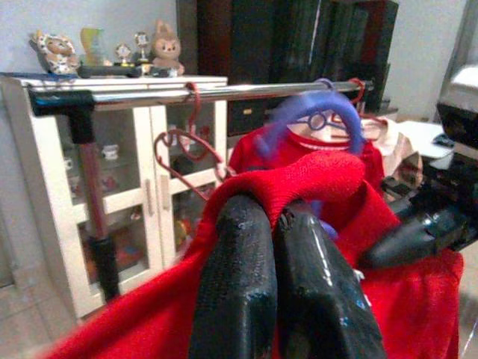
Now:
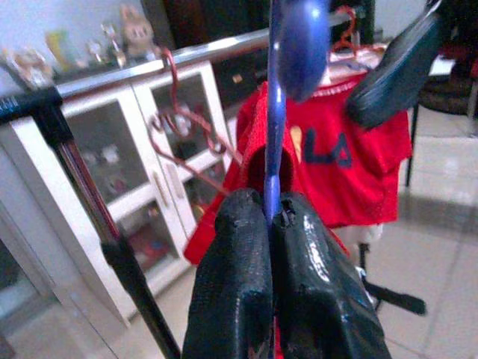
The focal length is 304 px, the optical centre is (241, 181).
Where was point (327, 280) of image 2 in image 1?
on the gripper
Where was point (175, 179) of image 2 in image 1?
[166, 191]
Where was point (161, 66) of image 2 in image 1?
[186, 93]
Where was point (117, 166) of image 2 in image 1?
[114, 165]
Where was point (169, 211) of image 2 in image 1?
[152, 219]
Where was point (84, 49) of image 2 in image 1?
[113, 50]
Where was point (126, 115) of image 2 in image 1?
[136, 120]
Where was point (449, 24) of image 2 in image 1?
moved
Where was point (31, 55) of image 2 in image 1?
[63, 44]
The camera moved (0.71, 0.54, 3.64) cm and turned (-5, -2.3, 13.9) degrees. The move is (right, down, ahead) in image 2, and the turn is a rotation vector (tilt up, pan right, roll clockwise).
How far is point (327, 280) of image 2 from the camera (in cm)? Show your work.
In image 1: it moves with the camera, so can't triangulate
Estimated depth ~ 6.1 cm
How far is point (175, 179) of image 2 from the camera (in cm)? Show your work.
In image 1: (166, 191)
Lens distortion: small
Without the rotation = (166, 191) rotated by (5, 2.3, -13.9) degrees = (180, 181)
Shift in x = 180 - 175 = 5 px, too small to triangulate
Estimated depth ~ 105.0 cm
